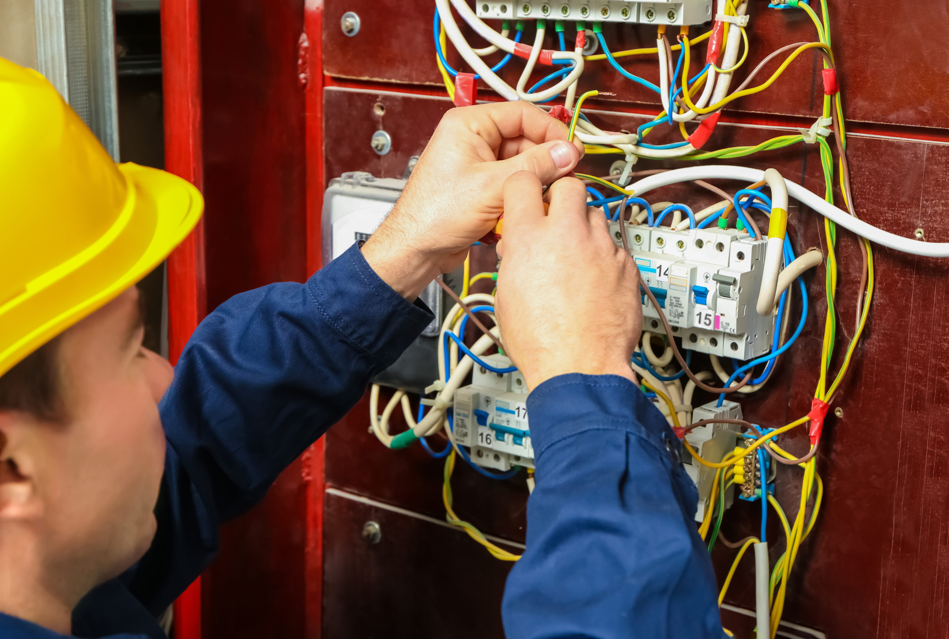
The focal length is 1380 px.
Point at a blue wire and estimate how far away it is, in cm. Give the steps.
Location: (778, 349)
Edge pixels: (718, 404), (807, 290)
Size in pixels = √((807 - 718)² + (404 - 290)²) = 145 px
True size ≈ 10.0 cm
Depth = focal length × true size / size in pixels = 1380 × 10.0 / 145 = 95.2 cm
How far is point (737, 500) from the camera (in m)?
1.01
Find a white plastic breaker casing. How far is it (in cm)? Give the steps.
Location: (702, 287)
Edge pixels: (613, 222), (771, 346)
Size in pixels = √((771 - 613)² + (346 - 222)²) = 201 px
True size ≈ 13.5 cm
Depth = focal length × true size / size in pixels = 1380 × 13.5 / 201 = 92.7 cm
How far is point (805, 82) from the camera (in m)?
0.93
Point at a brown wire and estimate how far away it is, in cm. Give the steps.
Location: (680, 354)
Edge pixels: (640, 278), (723, 392)
Size in pixels = √((723 - 640)² + (392 - 278)²) = 141 px
True size ≈ 9.7 cm
Depth = focal length × true size / size in pixels = 1380 × 9.7 / 141 = 94.9 cm
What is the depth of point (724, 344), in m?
0.94
